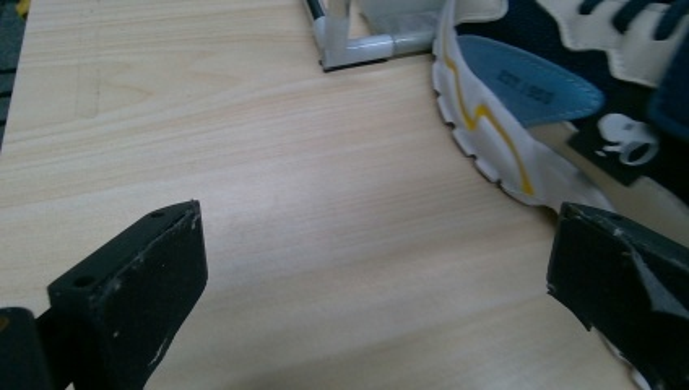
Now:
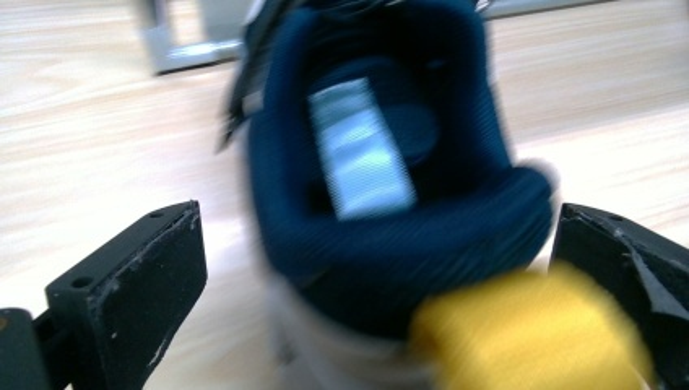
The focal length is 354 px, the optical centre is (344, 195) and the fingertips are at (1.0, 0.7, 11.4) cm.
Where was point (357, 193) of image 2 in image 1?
out of view
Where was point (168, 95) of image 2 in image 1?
[343, 95]
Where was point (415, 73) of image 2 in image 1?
out of view
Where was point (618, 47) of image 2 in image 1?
out of view
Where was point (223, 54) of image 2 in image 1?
[398, 49]
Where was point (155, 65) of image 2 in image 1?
[326, 61]
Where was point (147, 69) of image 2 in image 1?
[311, 64]
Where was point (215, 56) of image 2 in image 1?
[390, 51]
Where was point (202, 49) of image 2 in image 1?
[379, 43]
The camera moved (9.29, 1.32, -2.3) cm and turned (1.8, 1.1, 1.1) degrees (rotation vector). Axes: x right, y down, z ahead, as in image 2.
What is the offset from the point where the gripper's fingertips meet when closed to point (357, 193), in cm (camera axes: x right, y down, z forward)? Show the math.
Same point in image 1: out of view, so can't triangulate
Depth ~ 9.9 cm
Right of the camera = (x - centre x) * depth / focal length = (357 - 344) * 9.9 / 354 = 0.4 cm
Down from the camera = (y - centre y) * depth / focal length = (193 - 195) * 9.9 / 354 = -0.1 cm
Offset = (right, down, depth) - fingertips = (0.4, -0.1, 9.9) - (1.0, 0.7, 11.4) = (-0.6, -0.8, -1.5) cm
If I closed now, would that point be between the fingertips? maybe
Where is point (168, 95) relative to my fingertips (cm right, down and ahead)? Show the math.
Same point in image 1: (343, 95)
Lens distortion: small
Without the rotation = (343, 95) rotated by (-1.8, -1.1, -1.1) degrees = (334, 107)
Parallax in x = 334 - 168 = 166 px
Pixels from centre = 334 - 344 = -10 px
Depth = (focal length * move right - pixels from centre * move ahead) / parallax = (354 * 9.29 - (-10) * (-2.3)) / 166 = (3288.66 - 23) / 166 = 3265.66 / 166 = 19.7 cm
Right of the camera = (x - centre x) * depth / focal length = (168 - 344) * 19.7 / 354 = -9.8 cm
Down from the camera = (y - centre y) * depth / focal length = (95 - 195) * 19.7 / 354 = -5.6 cm
Offset = (right, down, depth) - fingertips = (-9.8, -5.6, 19.7) - (1.0, 0.7, 11.4) = (-10.8, -6.3, 8.3) cm
If I closed now, would that point be between the fingertips? no
